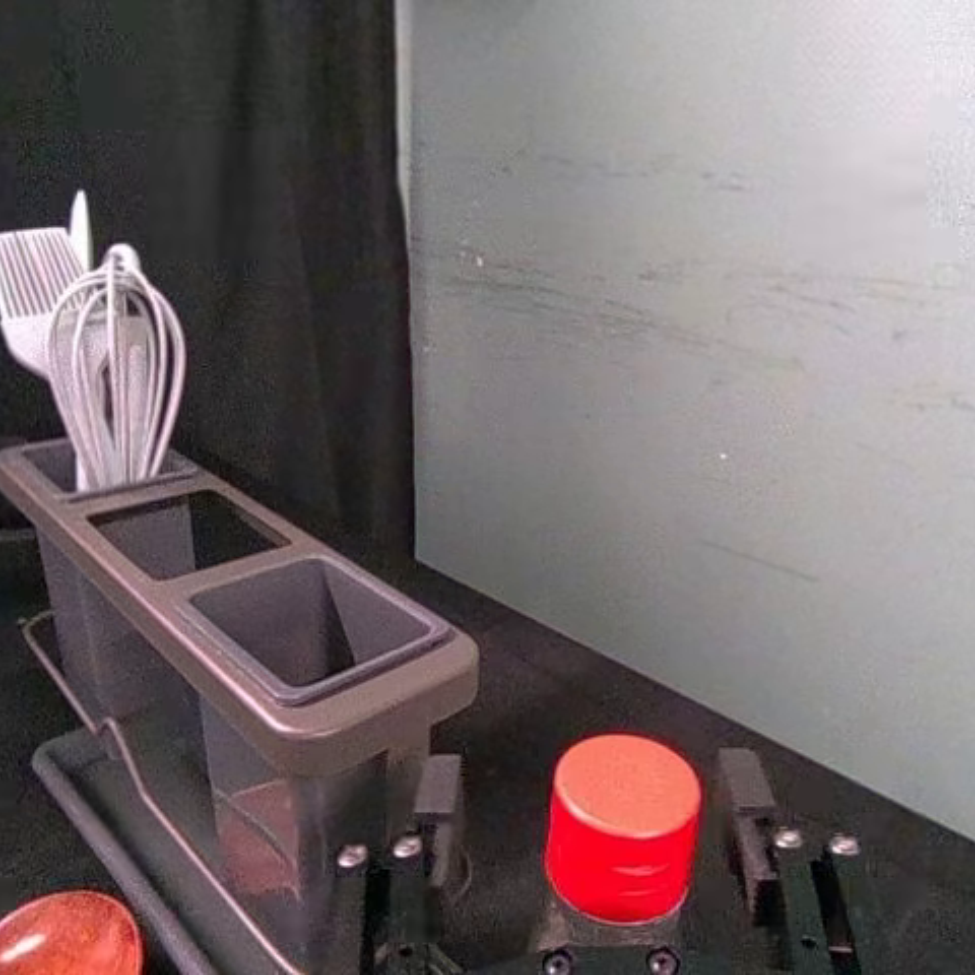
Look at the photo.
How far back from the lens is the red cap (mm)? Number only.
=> 146
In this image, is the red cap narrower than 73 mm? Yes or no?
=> Yes.
